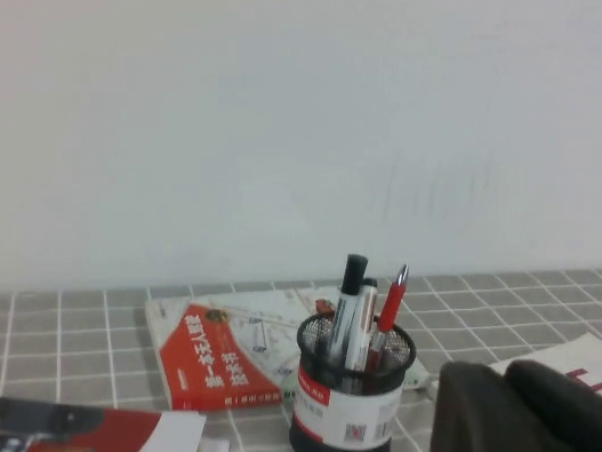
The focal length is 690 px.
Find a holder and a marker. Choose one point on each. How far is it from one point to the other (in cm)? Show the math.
Holder: at (345, 415), depth: about 52.0 cm
Marker: at (347, 295), depth: about 54.5 cm
Gap in the image plane: about 8.9 cm
Depth gap = 54.5 - 52.0 = 2.5 cm
Distance = sqrt(gap in the image plane^2 + depth gap^2) = sqrt(8.9^2 + 2.5^2) = 9.2 cm
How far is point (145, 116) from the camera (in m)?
0.699
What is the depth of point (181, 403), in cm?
59.5
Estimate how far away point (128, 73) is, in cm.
67.5
